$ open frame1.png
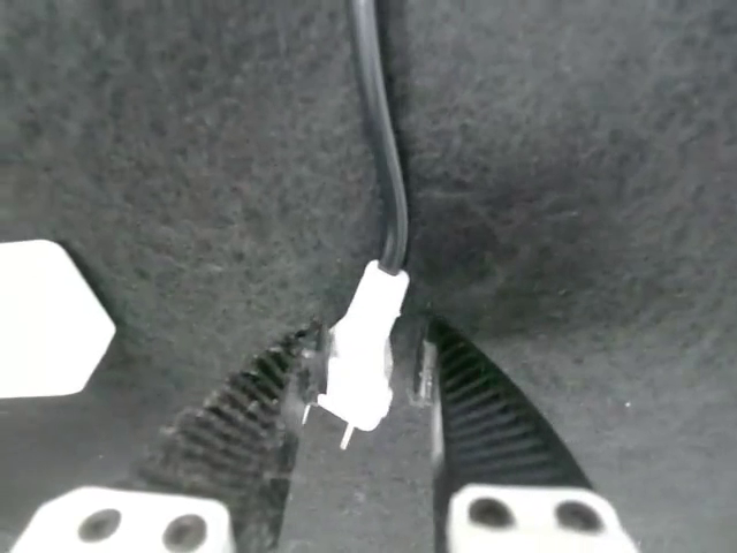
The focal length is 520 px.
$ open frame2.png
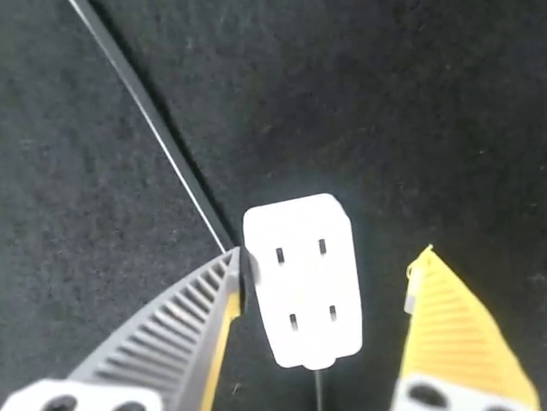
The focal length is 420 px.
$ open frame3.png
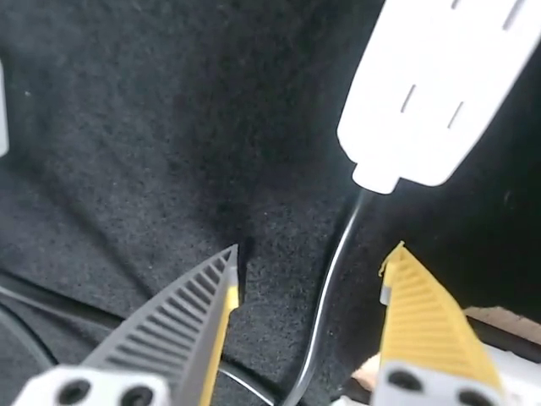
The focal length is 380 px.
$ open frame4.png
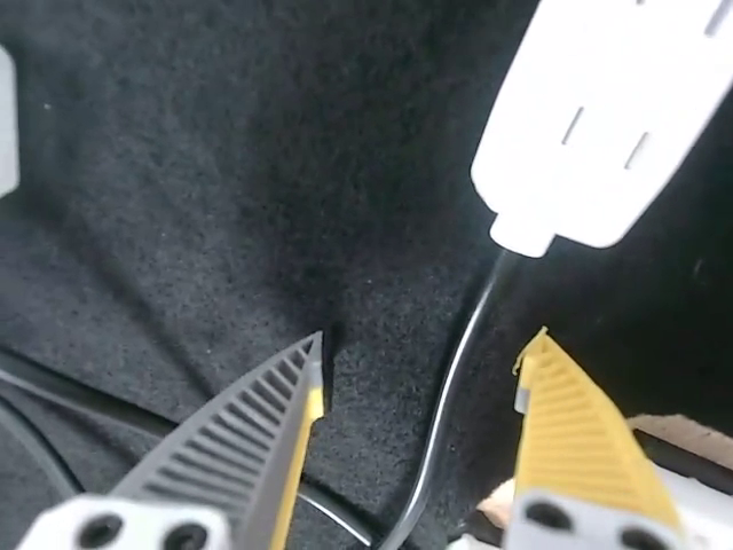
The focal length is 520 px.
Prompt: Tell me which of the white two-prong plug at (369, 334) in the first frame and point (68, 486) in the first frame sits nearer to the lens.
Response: The white two-prong plug at (369, 334) in the first frame

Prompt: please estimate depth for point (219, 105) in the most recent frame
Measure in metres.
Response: Approx. 0.105 m

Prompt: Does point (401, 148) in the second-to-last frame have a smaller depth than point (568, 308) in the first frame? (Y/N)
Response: Y

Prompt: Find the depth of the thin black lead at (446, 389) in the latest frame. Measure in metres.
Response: Approx. 0.132 m

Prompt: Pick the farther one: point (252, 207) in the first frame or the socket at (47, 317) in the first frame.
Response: The socket at (47, 317) in the first frame

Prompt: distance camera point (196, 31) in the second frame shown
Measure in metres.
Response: Approx. 0.120 m

